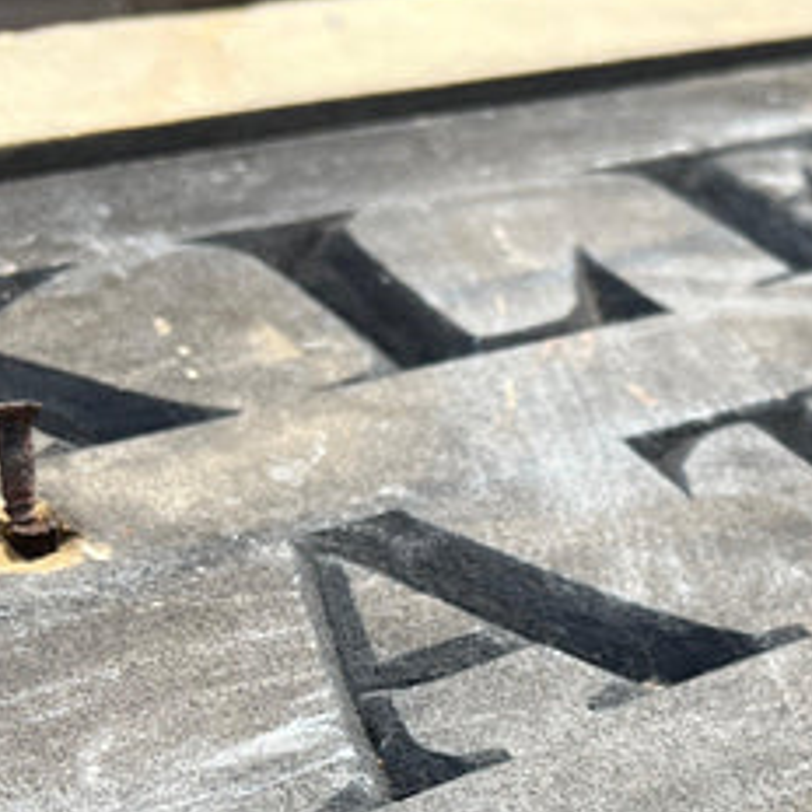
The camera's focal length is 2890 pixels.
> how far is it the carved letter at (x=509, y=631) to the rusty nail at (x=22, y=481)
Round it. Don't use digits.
Four inches.
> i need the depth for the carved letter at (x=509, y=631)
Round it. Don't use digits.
Twenty-two inches.
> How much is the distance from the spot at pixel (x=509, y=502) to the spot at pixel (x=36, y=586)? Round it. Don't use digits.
Four inches.
